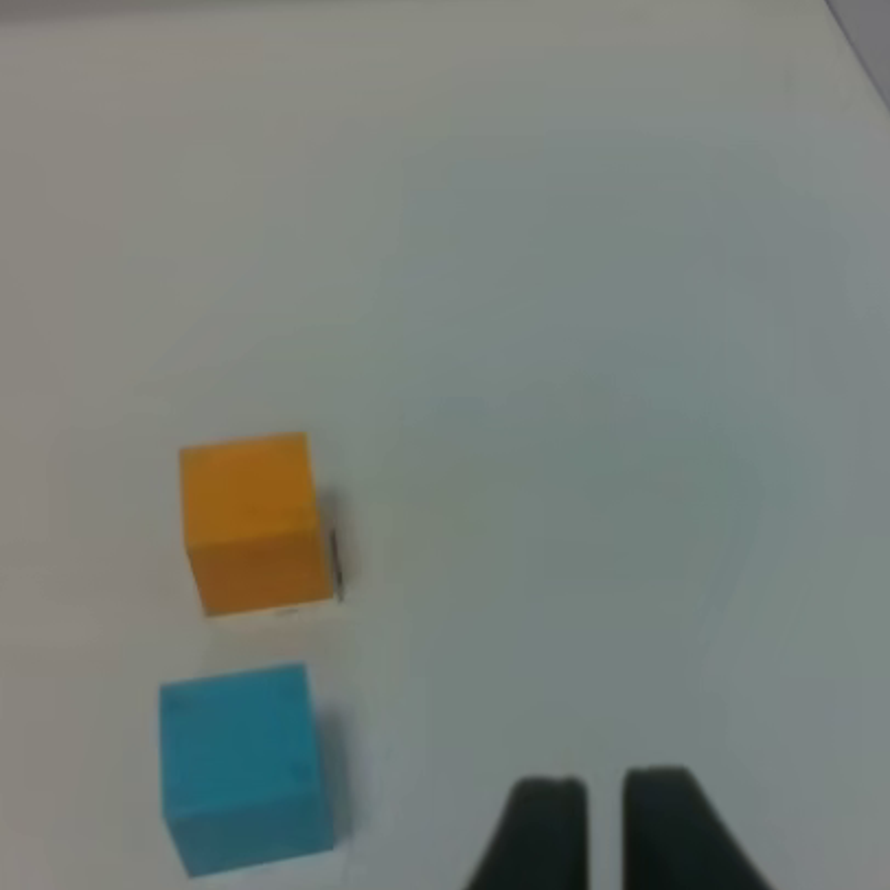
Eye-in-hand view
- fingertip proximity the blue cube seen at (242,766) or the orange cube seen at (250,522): blue cube
